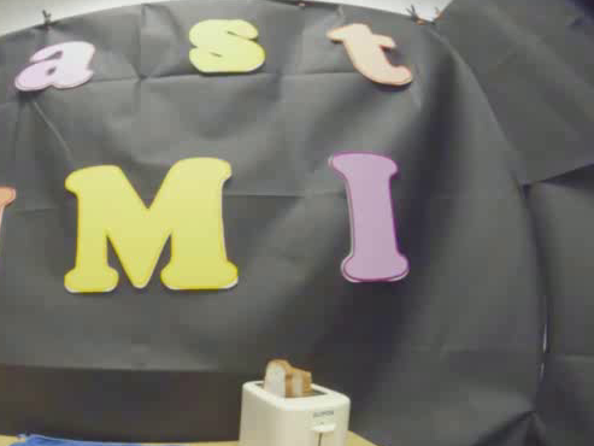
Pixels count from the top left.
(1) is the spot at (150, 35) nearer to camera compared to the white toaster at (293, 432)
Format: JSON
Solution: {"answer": false}
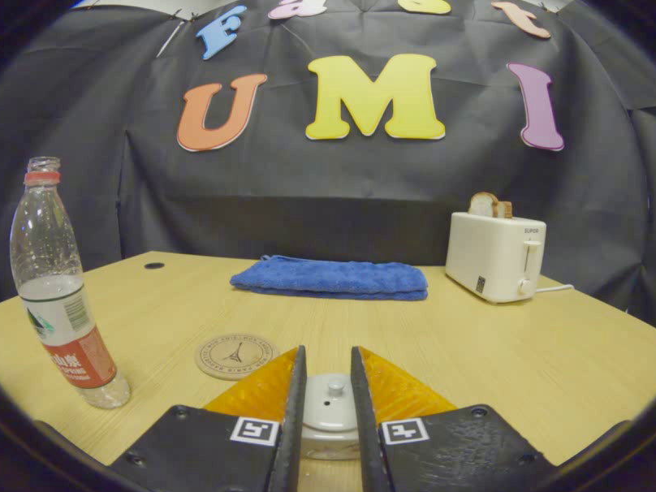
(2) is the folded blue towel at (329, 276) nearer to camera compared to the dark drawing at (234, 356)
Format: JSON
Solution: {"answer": false}
